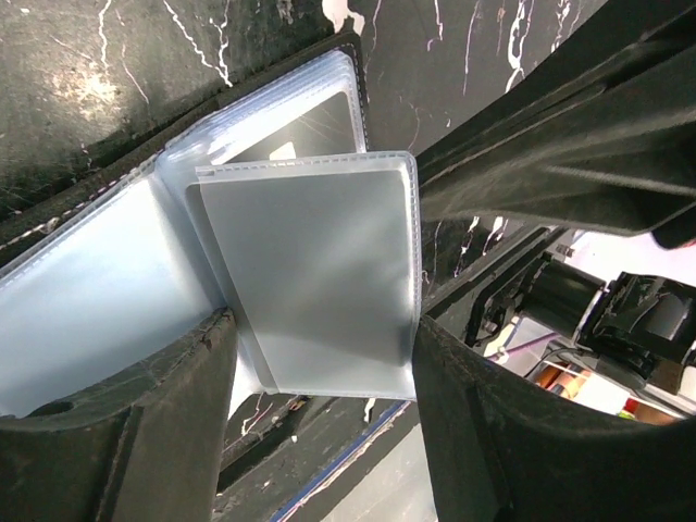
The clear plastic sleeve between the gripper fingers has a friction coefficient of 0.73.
Question: Can you tell me whether point (331, 477) or point (439, 175) is closer to the camera?
Answer: point (439, 175)

Question: Which is the far one, the black card holder located at (63, 294) or point (320, 385)?
Answer: point (320, 385)

Question: Tell me how far it is between the black card holder located at (63, 294) and point (331, 477). (in centimeters) Round it.
Answer: 26

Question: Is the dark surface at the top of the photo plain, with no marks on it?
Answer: No, it has pale veins

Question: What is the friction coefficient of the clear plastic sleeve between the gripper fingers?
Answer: The sleeve's friction coefficient is 0.73.

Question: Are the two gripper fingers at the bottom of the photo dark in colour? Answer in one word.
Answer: Yes

Question: depth of point (486, 202)
(in centimeters) Round it.
Answer: 14

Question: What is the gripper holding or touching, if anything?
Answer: A clear plastic sleeve

